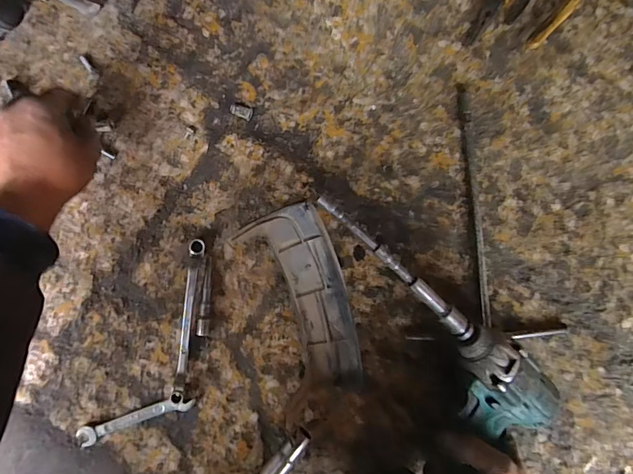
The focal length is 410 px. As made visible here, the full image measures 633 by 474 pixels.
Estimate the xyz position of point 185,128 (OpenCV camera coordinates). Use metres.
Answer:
(-0.145, -0.122, 0.446)

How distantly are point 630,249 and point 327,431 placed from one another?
1.358 feet

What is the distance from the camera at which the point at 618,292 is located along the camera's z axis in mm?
488

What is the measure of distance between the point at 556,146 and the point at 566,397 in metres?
0.294

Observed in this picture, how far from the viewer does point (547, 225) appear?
0.483 metres

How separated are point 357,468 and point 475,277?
24.5cm

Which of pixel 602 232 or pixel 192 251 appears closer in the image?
pixel 192 251

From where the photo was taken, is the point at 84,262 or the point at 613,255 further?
the point at 613,255

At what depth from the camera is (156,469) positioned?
438 mm

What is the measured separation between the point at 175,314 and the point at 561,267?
1.458ft

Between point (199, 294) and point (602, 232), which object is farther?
point (602, 232)

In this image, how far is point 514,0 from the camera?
480 mm

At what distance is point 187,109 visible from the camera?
44.7 centimetres

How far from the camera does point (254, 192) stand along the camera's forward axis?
0.454m

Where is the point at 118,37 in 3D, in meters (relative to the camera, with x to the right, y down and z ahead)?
(-0.220, -0.223, 0.441)

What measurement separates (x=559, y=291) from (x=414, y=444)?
9.52 inches

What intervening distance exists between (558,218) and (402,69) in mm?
257

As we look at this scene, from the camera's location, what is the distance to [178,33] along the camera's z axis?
446 millimetres

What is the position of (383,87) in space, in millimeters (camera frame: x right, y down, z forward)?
(78, -177, 468)

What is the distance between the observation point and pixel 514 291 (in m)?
0.479

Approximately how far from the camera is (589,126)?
0.488m
